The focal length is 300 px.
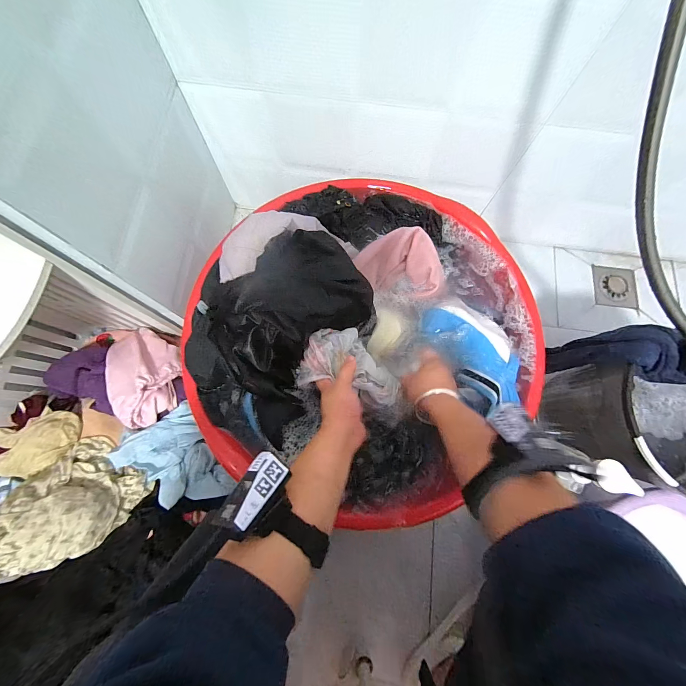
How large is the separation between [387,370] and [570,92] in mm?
481

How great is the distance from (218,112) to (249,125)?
55 millimetres

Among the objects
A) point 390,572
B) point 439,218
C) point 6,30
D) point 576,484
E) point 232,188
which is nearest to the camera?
point 6,30

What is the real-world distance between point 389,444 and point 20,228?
0.51 metres

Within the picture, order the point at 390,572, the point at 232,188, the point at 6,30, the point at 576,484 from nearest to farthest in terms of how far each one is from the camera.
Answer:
the point at 6,30
the point at 576,484
the point at 390,572
the point at 232,188

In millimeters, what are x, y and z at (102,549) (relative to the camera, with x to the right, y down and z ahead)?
(-366, 315, 461)

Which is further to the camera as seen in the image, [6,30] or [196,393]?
[196,393]

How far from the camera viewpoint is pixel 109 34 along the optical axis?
1.159 feet

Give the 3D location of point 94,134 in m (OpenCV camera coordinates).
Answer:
(-0.289, -0.243, 0.352)

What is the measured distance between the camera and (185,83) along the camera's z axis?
48.8cm

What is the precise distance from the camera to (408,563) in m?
0.60

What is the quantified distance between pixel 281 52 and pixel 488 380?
1.854 feet

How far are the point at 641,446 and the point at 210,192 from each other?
0.85m

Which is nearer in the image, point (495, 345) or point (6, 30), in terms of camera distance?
point (6, 30)

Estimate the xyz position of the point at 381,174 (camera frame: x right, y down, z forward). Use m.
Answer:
(0.079, -0.341, 0.612)

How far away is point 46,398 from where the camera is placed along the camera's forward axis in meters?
0.55

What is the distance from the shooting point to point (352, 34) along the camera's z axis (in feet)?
1.31

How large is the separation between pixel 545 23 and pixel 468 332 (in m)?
0.39

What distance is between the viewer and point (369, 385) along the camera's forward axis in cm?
44.0

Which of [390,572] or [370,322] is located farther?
[390,572]

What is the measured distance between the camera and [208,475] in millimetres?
521

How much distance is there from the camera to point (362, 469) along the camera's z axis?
1.443ft

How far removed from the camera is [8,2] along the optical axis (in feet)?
0.85
